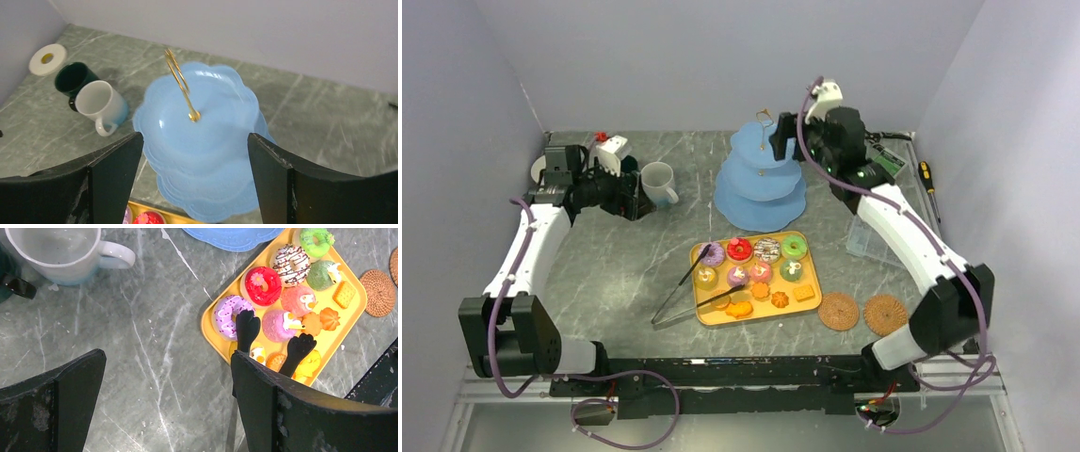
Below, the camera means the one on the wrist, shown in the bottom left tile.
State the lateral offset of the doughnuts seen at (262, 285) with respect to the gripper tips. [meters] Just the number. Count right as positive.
+0.146

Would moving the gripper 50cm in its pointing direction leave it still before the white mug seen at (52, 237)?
no

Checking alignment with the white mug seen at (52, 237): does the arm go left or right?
left

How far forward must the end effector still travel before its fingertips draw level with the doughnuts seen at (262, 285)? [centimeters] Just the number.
21.0

